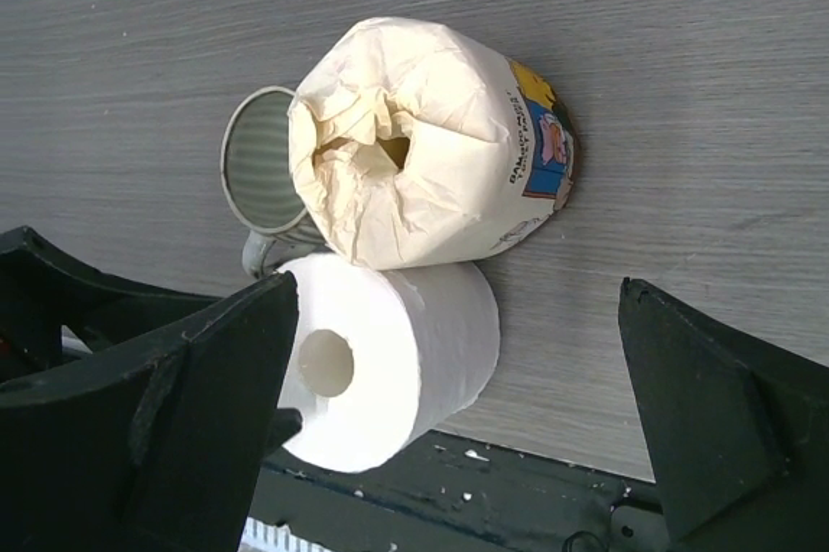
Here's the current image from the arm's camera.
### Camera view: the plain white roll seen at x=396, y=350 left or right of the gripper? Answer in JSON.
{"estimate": "left"}

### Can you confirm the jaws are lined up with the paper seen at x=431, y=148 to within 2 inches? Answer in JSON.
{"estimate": true}

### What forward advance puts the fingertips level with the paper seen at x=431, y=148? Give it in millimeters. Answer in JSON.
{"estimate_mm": 91}

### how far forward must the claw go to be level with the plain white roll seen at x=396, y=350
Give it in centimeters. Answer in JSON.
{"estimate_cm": 4.1}

